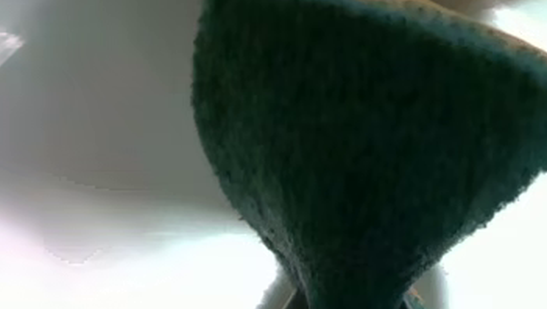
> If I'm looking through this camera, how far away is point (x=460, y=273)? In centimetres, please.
12.1 cm
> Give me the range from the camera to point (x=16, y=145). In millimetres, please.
110 mm
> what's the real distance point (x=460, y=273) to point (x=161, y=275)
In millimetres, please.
71 mm
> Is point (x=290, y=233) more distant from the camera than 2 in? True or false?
true
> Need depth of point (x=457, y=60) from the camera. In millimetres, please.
66 mm
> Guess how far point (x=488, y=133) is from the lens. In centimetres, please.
6.7 cm
